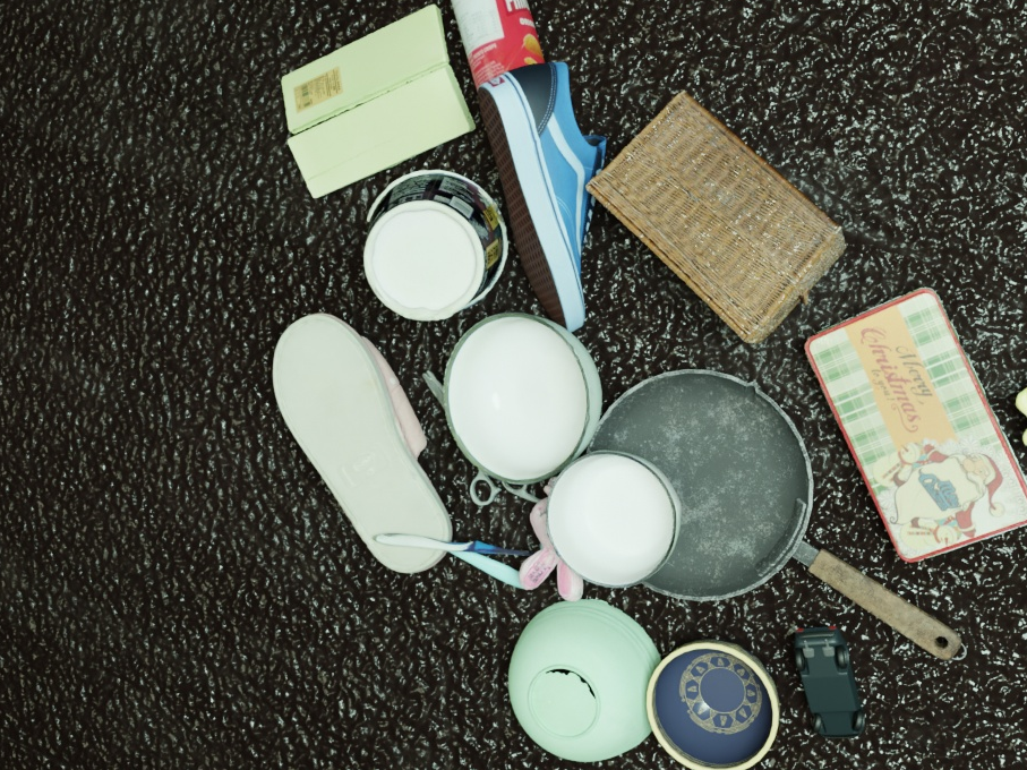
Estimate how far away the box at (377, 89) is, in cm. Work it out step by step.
Edges: (287, 143), (452, 68)
Real size across the line of sight ≈ 17.8 cm
Size in the image = √((452 - 287)² + (143 - 68)²) = 181 px
Focal length ≈ 1040 px
Depth = focal length × real size / size in the image = 1040 × 17.8 / 181 = 102.3 cm
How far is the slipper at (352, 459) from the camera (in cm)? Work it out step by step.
Edges: (291, 323), (441, 559)
Real size across the line of sight ≈ 27.4 cm
Size in the image = √((441 - 291)² + (559 - 323)²) = 280 px
Depth = focal length × real size / size in the image = 1040 × 27.4 / 280 = 101.8 cm
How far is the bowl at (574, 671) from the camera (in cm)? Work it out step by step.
Edges: (584, 599), (584, 762)
Real size across the line of sight ≈ 14.9 cm
Size in the image = 762 - 599 = 163 px
Depth = focal length × real size / size in the image = 1040 × 14.9 / 163 = 95.1 cm
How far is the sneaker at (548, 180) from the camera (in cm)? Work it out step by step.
Edges: (514, 69), (582, 326)
Real size across the line of sight ≈ 23.1 cm
Size in the image = √((582 - 514)² + (326 - 69)²) = 266 px
Depth = focal length × real size / size in the image = 1040 × 23.1 / 266 = 90.3 cm
